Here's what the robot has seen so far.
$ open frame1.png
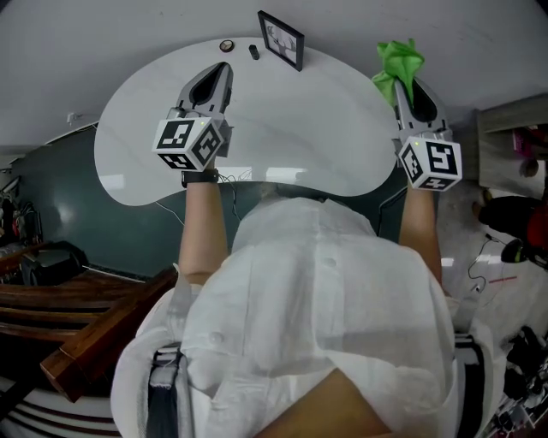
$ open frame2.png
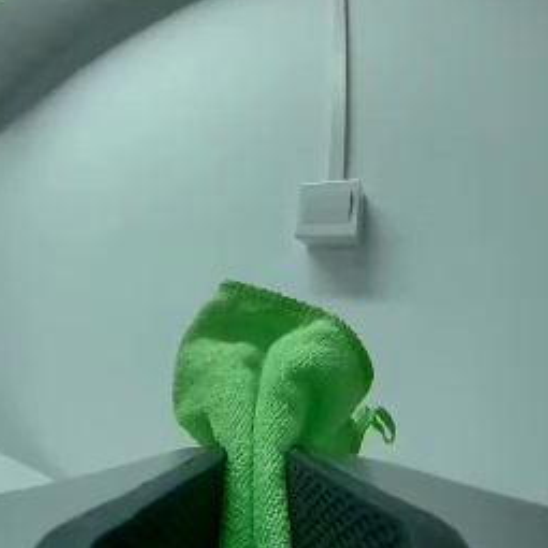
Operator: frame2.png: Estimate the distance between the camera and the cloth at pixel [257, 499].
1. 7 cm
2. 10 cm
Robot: 2
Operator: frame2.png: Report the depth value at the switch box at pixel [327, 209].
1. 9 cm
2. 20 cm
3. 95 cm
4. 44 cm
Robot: 4
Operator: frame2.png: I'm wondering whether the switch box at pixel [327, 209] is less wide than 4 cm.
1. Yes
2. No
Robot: 2
